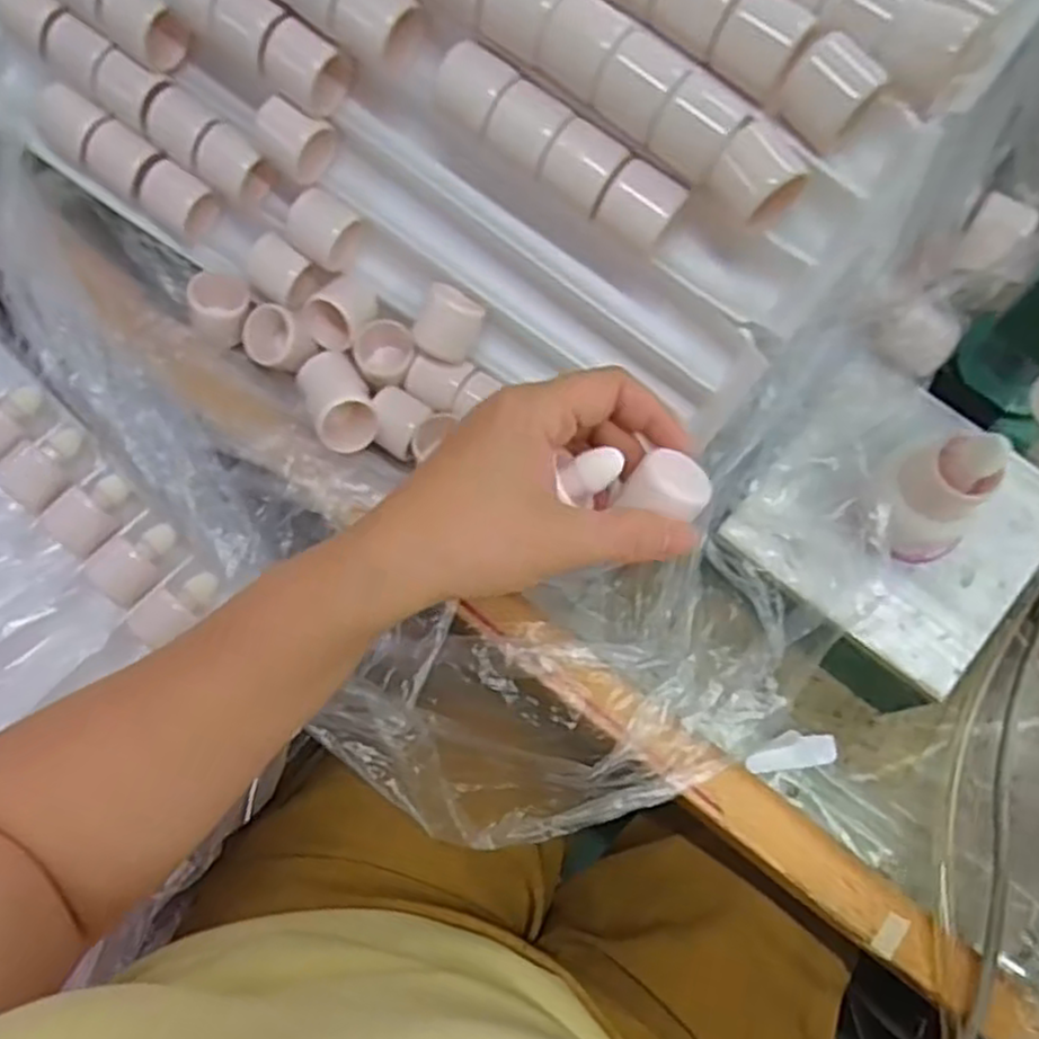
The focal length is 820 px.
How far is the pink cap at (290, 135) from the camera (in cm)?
38.1
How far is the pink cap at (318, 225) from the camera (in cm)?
40.3
